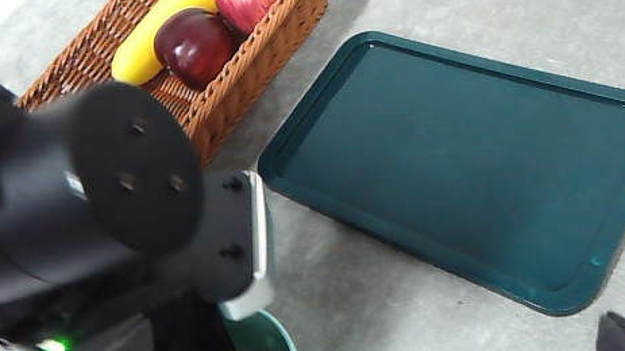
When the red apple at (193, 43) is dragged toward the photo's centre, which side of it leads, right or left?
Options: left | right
right
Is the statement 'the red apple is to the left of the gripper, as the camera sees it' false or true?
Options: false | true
true
